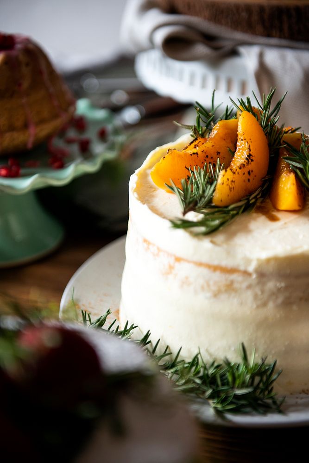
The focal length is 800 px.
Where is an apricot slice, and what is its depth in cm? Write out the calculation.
Location: (244, 164)
Edges: (229, 204), (258, 122)
Size in pixels = √((258 − 229)² + (204 − 122)²) = 87 px
Actual size ≈ 5.4 cm
Distance from the camera = focal length × actual size / size in pixels = 800 × 5.4 / 87 = 49.7 cm
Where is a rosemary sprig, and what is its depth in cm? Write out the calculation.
Location: (212, 375)
Edges: (83, 320), (282, 402)
Size in pixels = √((282 − 83)² + (402 − 320)²) = 215 px
Actual size ≈ 12.8 cm
Distance from the camera = focal length × actual size / size in pixels = 800 × 12.8 / 215 = 47.6 cm
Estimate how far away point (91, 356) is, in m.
0.376
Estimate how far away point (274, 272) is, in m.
0.468
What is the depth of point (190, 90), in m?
0.705
